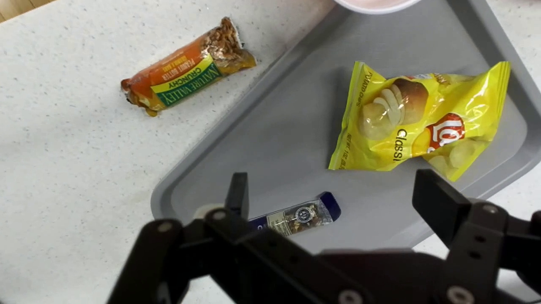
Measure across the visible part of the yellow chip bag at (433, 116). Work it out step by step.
Physical size ≈ 13.8 cm
Opposite edges: (345, 108), (499, 123)
Size in the image = √((499 − 345)² + (123 − 108)²) = 155 px
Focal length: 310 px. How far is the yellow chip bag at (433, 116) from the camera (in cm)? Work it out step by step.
Distance = focal length × physical size ÷ size in the image = 310 × 13.8 ÷ 155 = 27.6 cm
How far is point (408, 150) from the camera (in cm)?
28.9
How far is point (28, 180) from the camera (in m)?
0.363
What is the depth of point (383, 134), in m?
0.292
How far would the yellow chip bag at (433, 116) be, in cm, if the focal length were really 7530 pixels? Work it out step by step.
Distance = focal length × physical size ÷ size in the image = 7530 × 13.8 ÷ 155 = 670.4 cm
